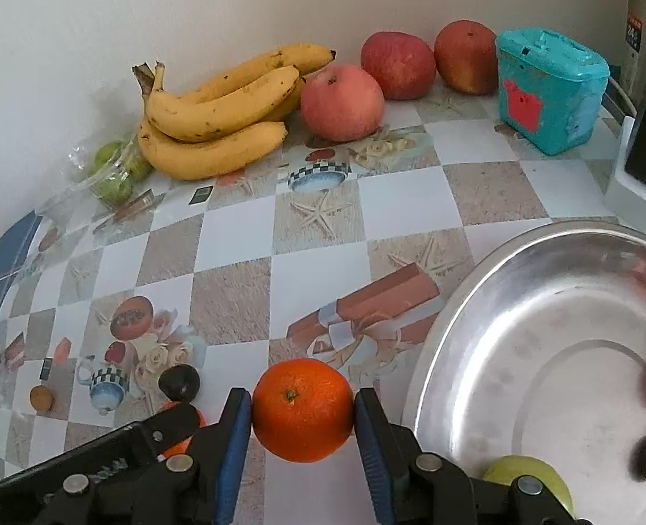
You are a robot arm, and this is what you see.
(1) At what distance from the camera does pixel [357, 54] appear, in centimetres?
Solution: Looks like 35.6 centimetres.
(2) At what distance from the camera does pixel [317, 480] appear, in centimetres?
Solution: Looks like 15.9 centimetres.
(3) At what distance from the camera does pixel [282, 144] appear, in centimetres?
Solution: Looks like 32.9 centimetres.
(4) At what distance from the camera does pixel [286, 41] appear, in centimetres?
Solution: Looks like 34.5 centimetres.
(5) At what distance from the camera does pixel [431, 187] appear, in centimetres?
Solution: Looks like 24.4 centimetres.
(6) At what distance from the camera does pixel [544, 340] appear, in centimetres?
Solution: Looks like 16.5 centimetres.
